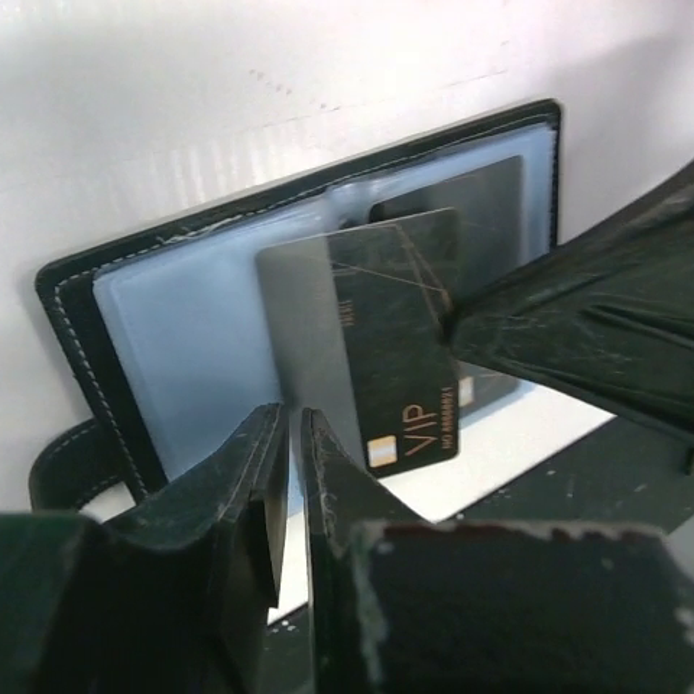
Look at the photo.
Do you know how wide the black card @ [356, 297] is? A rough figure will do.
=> About 5 centimetres.
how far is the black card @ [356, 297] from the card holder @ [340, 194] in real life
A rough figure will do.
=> Looks like 3 centimetres.
